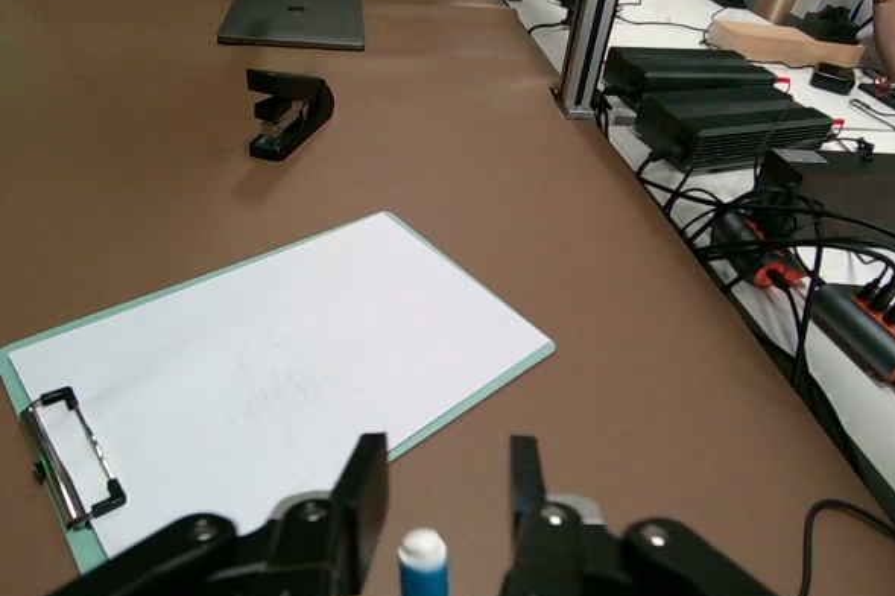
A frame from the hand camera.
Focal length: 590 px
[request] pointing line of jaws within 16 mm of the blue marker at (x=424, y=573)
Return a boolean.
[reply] false
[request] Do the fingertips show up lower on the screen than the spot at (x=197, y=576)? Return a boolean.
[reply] false
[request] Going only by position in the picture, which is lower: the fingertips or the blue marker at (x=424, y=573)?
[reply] the blue marker at (x=424, y=573)
